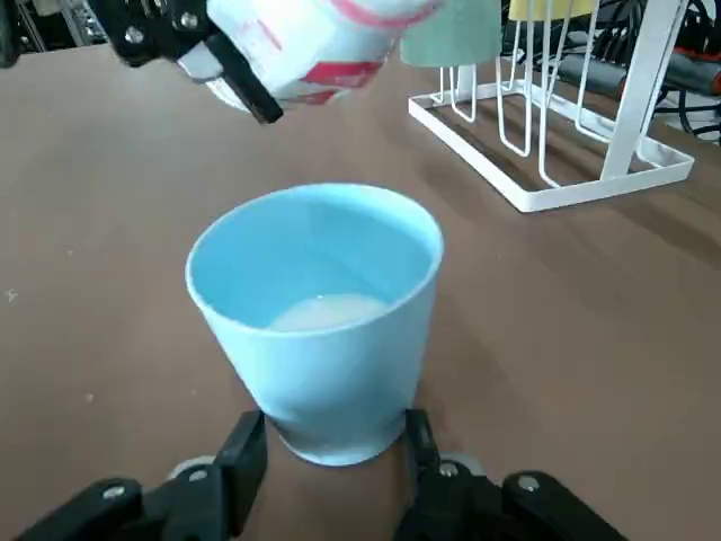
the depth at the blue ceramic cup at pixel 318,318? 16.8 cm
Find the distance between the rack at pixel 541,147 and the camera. 30.1 cm
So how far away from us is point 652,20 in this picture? 23.5 cm
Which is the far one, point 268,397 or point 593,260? point 593,260
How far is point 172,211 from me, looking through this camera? 33.0 cm
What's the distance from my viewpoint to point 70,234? 31.4 cm
